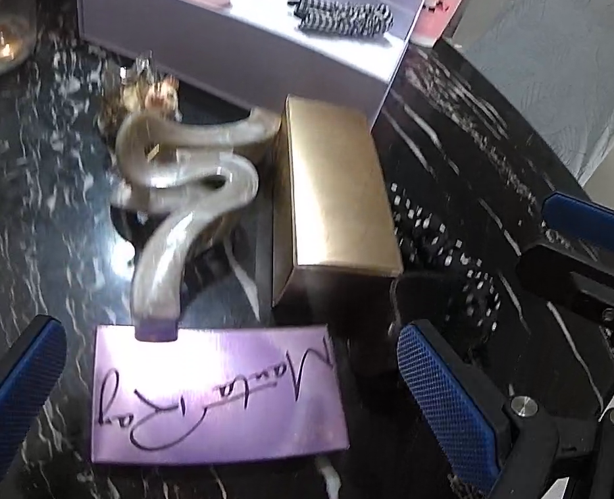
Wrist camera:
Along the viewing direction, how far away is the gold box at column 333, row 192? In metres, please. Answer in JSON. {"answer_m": 0.168}
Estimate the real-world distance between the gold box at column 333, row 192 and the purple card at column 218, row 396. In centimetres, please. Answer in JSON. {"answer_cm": 9.3}
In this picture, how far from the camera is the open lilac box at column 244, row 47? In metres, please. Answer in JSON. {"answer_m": 0.208}
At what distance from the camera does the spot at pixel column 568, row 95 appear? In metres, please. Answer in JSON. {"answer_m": 0.707}
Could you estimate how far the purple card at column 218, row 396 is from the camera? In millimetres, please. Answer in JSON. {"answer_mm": 131}
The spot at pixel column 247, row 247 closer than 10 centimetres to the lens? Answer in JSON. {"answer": false}
